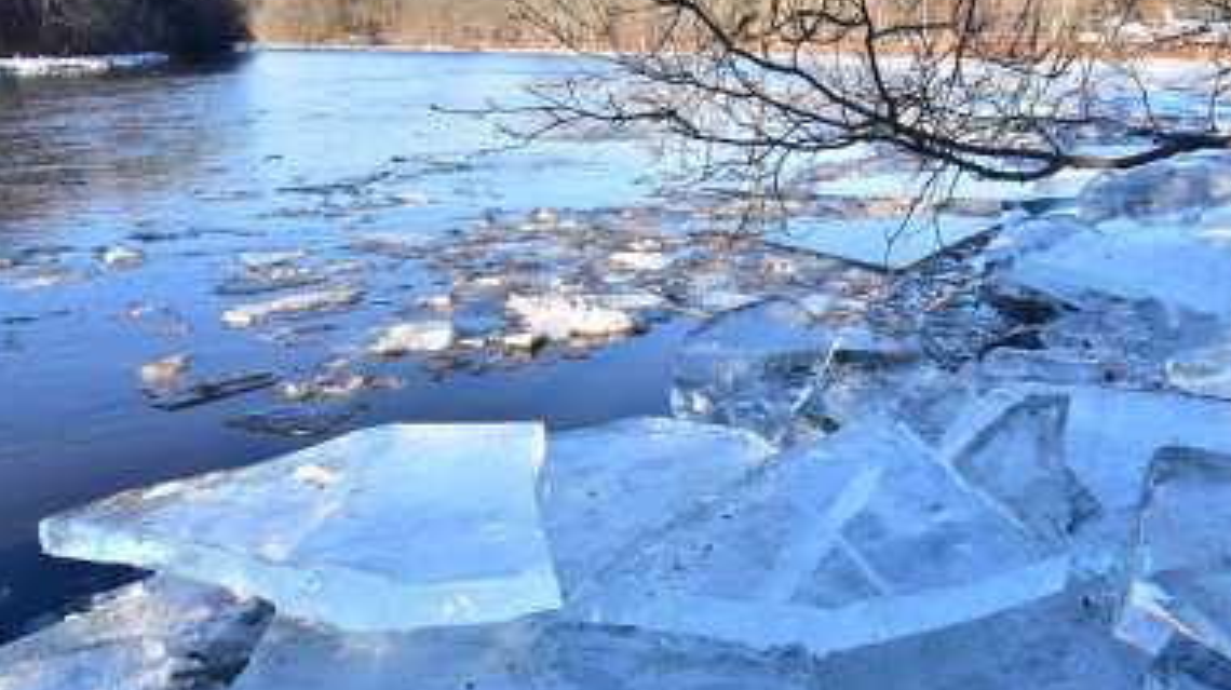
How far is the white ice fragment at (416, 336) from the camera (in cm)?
550.8
